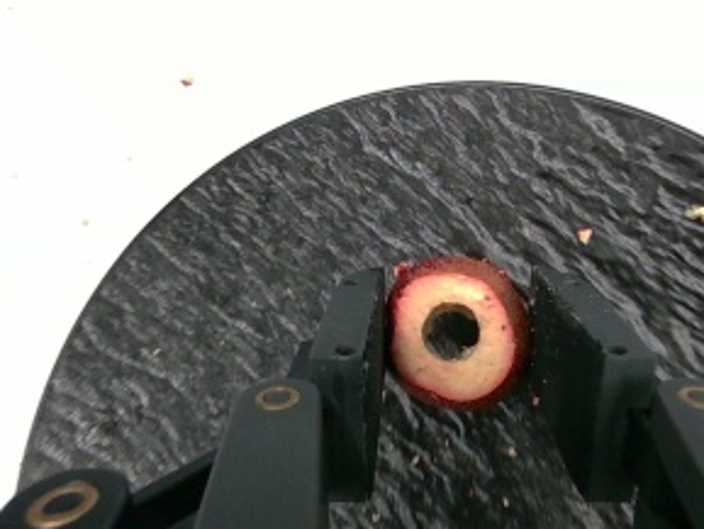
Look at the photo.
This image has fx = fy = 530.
the cored red fruit slice @ column 459, row 320 width across = 2.4 centimetres
camera-to-cored red fruit slice @ column 459, row 320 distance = 9.6 centimetres
